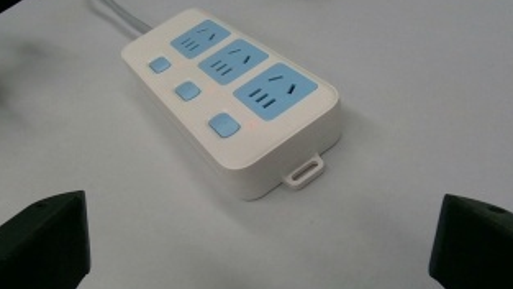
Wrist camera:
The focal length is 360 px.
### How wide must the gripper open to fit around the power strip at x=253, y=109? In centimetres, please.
Probably around 7.1 cm.

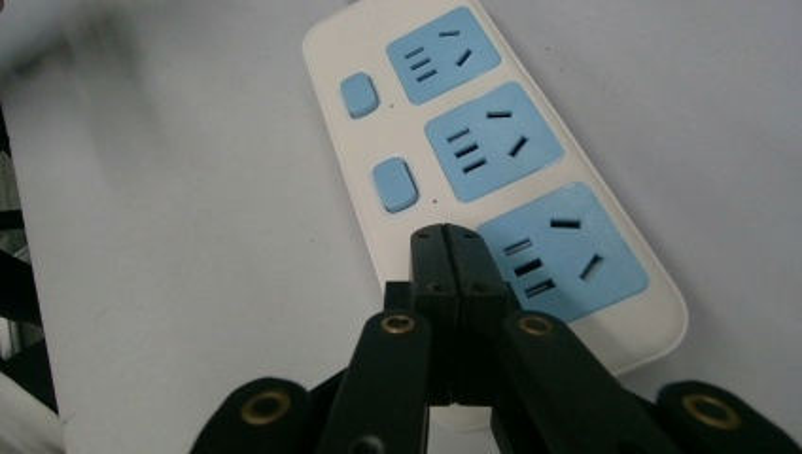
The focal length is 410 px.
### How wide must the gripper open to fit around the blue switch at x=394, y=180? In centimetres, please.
Probably around 1.1 cm.

